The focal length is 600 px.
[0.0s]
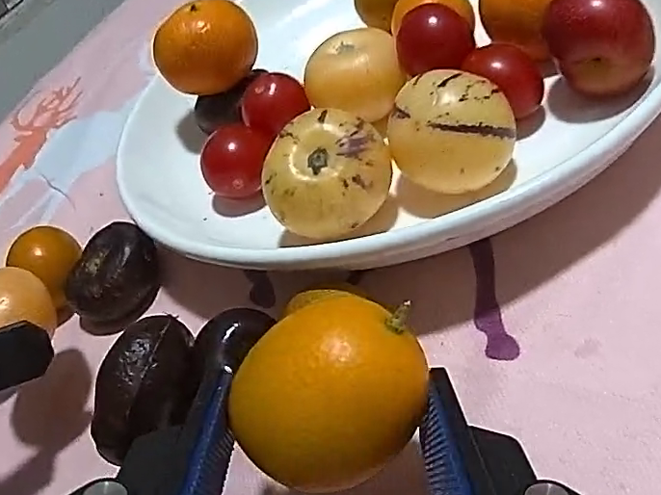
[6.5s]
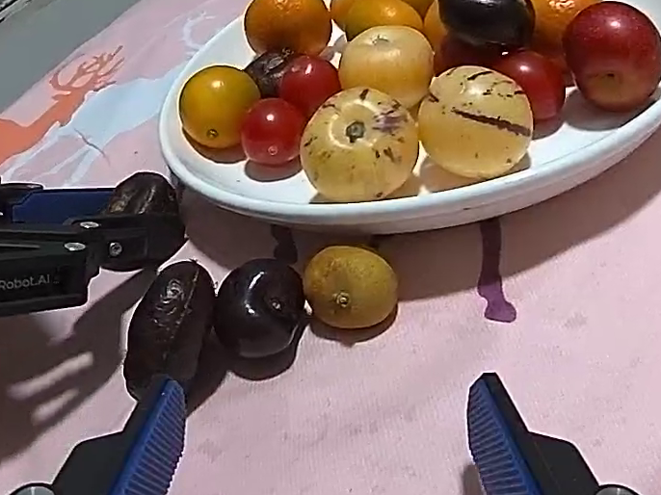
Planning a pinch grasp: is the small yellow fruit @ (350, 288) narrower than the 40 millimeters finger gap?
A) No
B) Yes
B) Yes
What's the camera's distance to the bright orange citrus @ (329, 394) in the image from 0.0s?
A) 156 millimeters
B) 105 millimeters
B) 105 millimeters
